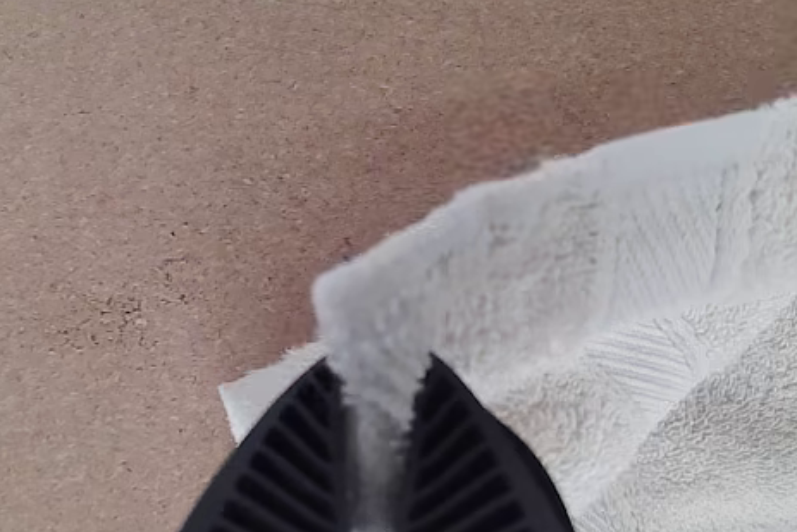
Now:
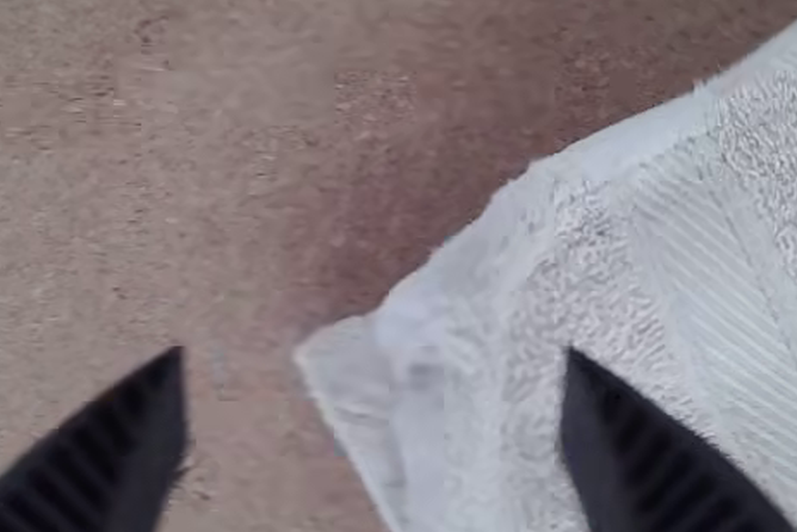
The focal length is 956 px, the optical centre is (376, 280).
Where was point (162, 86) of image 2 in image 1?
[176, 315]
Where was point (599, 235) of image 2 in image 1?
moved
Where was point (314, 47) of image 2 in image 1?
[295, 302]
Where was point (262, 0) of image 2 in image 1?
[259, 259]
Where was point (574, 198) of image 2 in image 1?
moved
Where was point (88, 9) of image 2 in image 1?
[121, 240]
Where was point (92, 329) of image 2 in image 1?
[103, 492]
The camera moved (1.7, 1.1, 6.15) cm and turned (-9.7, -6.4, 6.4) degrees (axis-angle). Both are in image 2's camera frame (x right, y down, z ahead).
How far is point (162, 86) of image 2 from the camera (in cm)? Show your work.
Match in image 1: (176, 315)
Lens distortion: too large to triangulate
Depth ~ 18.3 cm
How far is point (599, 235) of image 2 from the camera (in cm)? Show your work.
Match in image 1: it moved, so can't triangulate
Depth ~ 17.7 cm
